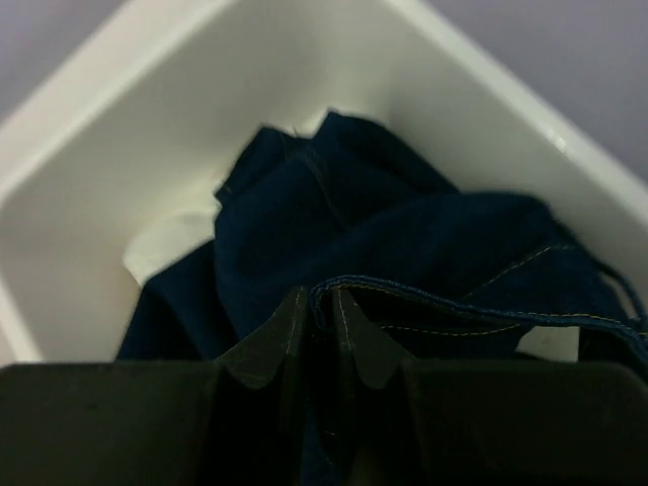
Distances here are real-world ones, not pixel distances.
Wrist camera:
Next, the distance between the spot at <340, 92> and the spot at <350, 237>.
About 6.6 inches
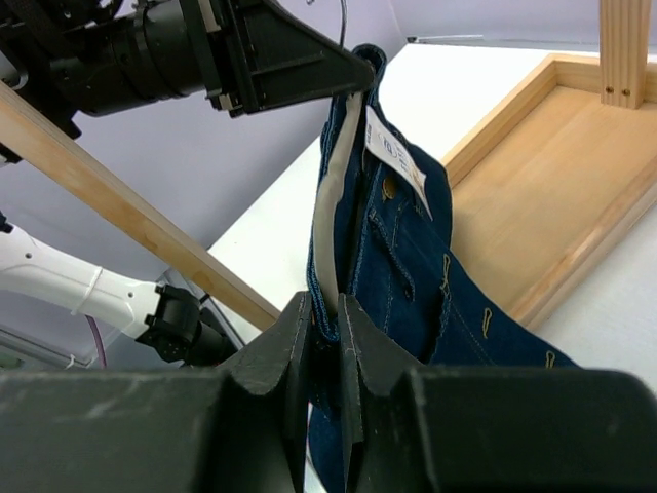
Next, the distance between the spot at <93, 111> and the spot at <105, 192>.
About 3.1 inches
